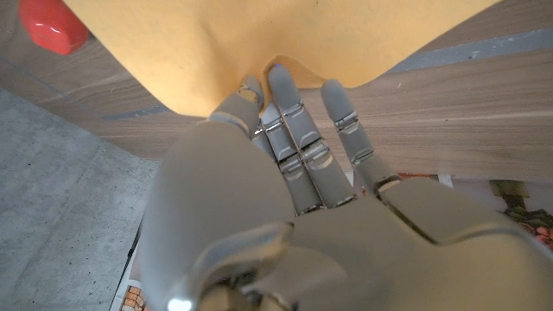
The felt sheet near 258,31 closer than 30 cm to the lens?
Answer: Yes.
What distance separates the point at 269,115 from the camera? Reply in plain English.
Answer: From where the picture was taken, the point at 269,115 is about 12.6 cm away.
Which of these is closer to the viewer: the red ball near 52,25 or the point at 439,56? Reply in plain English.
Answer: Of the red ball near 52,25 and the point at 439,56, the shallower in depth is the point at 439,56.
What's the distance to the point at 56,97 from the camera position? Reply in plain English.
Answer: The estimated depth of the point at 56,97 from the camera is 43.7 cm.
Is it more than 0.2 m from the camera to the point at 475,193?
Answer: Yes.
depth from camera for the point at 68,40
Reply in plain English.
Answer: In this image, the depth of the point at 68,40 is roughly 22.6 cm.
